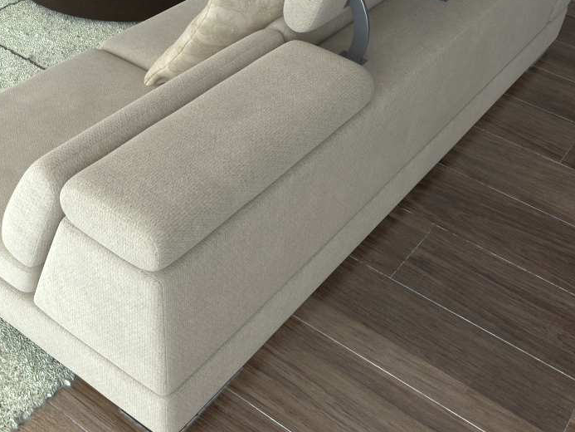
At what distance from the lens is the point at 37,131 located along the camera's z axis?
1930 millimetres

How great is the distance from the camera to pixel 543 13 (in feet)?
9.32

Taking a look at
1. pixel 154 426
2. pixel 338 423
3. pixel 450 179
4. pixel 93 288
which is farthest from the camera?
pixel 450 179

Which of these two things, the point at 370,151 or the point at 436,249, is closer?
the point at 370,151

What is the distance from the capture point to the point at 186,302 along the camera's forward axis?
1426 mm

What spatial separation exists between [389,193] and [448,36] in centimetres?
48

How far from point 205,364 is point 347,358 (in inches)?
18.1

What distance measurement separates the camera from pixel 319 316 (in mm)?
2055

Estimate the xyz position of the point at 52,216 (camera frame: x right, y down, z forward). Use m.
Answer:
(-0.46, 0.00, 1.44)

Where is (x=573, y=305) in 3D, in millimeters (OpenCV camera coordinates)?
(840, 261, 2166)

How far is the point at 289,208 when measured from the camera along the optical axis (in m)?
1.64

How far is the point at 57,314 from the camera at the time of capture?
165 cm

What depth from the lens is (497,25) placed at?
7.76ft

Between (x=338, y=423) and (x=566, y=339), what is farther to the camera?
(x=566, y=339)

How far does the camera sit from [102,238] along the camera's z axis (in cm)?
135

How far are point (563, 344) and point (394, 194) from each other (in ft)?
2.11

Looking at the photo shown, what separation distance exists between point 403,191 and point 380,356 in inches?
23.2

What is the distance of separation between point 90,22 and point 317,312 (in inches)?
69.9

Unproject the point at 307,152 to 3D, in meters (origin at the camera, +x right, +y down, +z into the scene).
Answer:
(0.04, -0.14, 1.58)

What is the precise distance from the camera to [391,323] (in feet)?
6.75

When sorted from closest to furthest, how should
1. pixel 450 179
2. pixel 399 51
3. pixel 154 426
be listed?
1. pixel 154 426
2. pixel 399 51
3. pixel 450 179

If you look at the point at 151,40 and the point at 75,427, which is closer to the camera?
the point at 75,427

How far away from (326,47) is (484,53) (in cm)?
68
